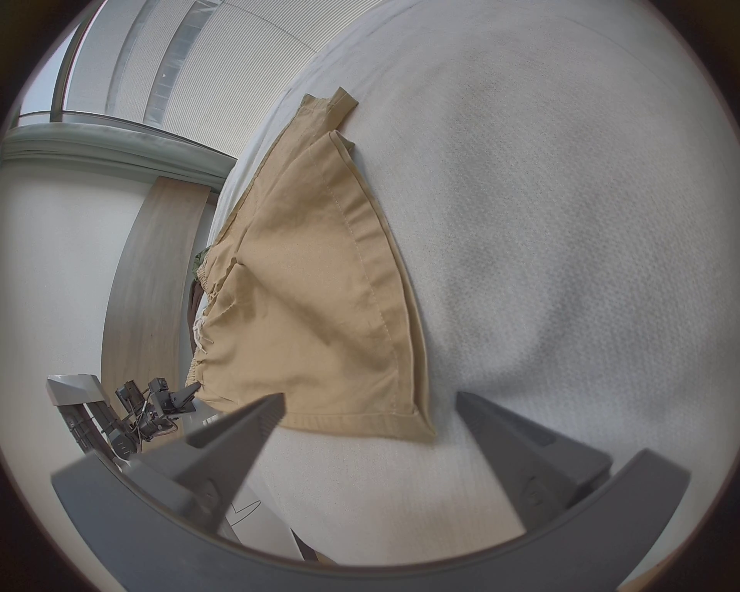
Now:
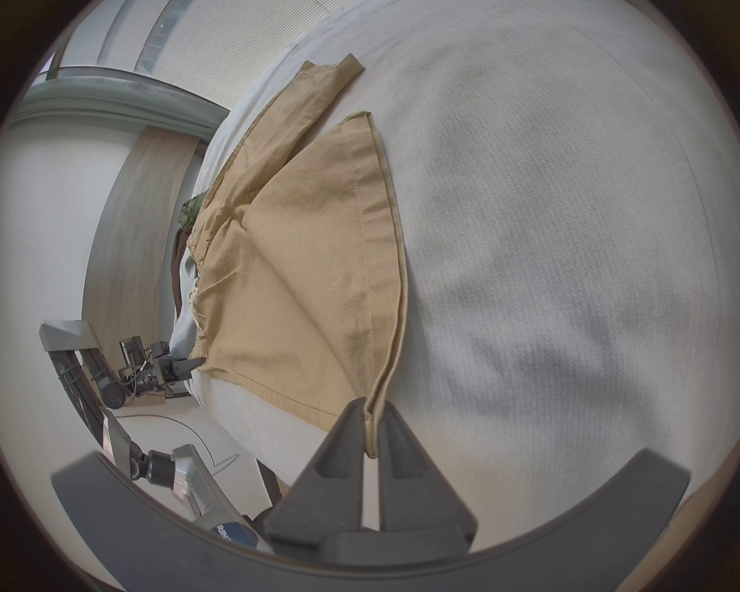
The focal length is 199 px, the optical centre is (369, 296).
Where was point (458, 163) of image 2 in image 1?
[487, 209]
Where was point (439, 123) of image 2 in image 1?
[453, 156]
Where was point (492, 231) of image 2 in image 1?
[544, 303]
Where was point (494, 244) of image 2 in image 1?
[547, 322]
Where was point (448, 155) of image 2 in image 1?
[471, 199]
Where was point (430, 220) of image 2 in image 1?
[460, 292]
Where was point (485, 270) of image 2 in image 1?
[538, 359]
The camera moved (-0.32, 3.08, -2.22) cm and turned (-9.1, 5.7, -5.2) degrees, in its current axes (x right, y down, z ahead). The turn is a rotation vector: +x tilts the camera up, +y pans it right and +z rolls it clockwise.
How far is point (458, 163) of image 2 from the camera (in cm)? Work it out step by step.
Same point in image 1: (487, 209)
Lens distortion: too large to triangulate
Depth ≈ 9.6 cm
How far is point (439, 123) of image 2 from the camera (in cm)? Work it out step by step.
Same point in image 1: (453, 156)
Lens distortion: too large to triangulate
Depth ≈ 10.1 cm
